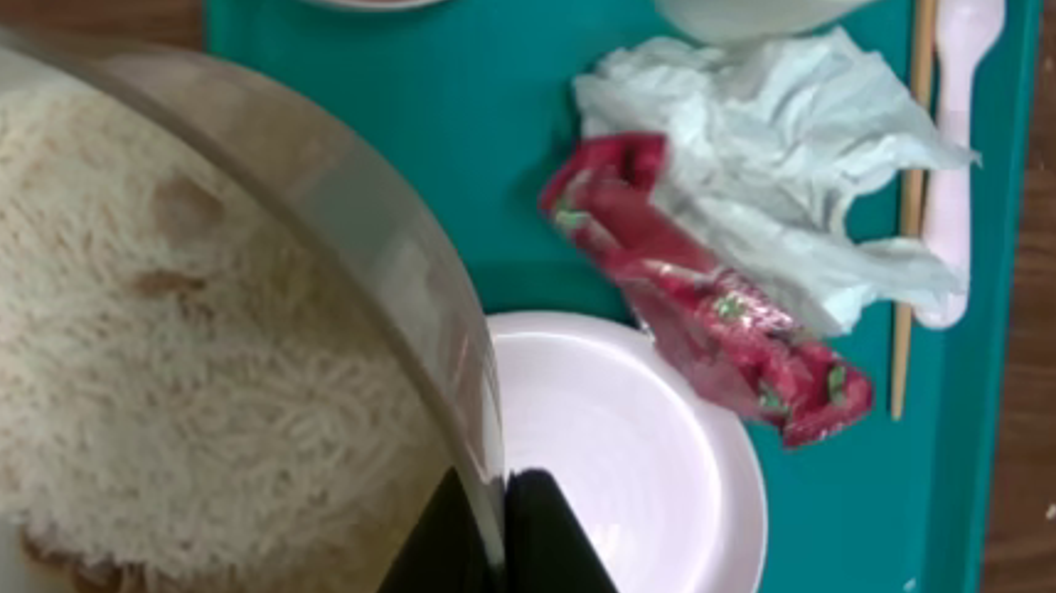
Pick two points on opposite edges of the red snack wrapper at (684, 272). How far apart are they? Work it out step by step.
Real size: about 12.5 cm
Endpoints: (580, 148), (822, 436)
Size in pixels = sqrt((822 - 580)^2 + (436 - 148)^2) = 376 px
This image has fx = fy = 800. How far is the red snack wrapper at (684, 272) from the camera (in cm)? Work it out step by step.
Distance = focal length * real size / size in pixels = 800 * 12.5 / 376 = 26.6 cm
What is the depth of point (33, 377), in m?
0.114
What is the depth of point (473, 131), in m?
0.299
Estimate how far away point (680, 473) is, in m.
0.325
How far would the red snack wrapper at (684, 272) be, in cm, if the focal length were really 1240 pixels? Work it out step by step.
Distance = focal length * real size / size in pixels = 1240 * 12.5 / 376 = 41.2 cm
